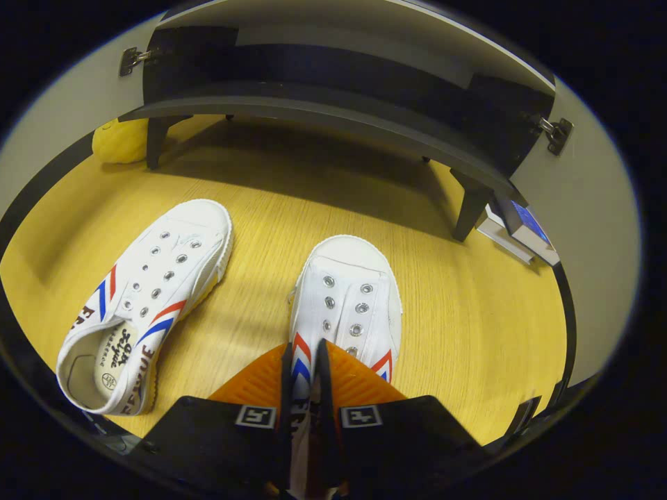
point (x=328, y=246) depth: 17 centimeters
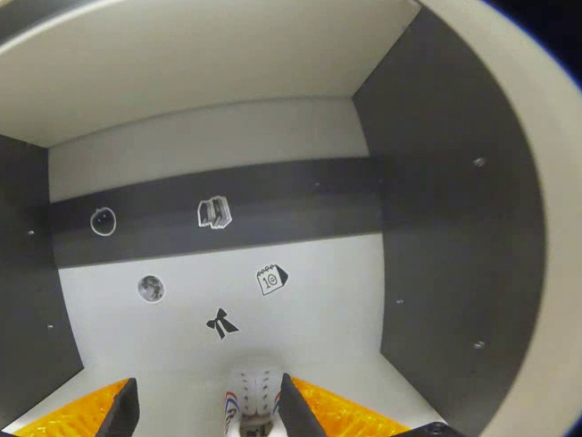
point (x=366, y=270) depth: 39 centimeters
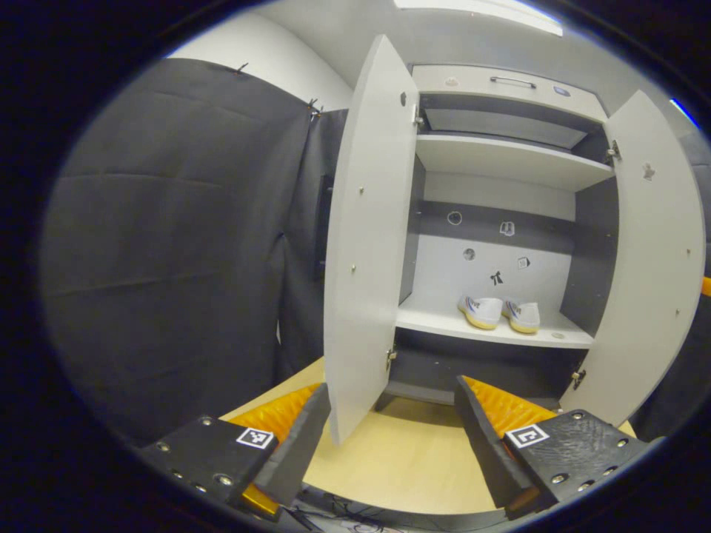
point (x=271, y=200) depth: 101 centimeters
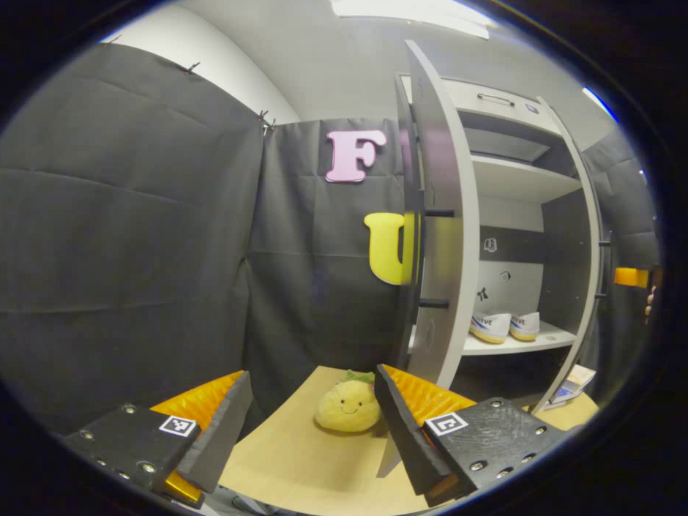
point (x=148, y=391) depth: 44 centimeters
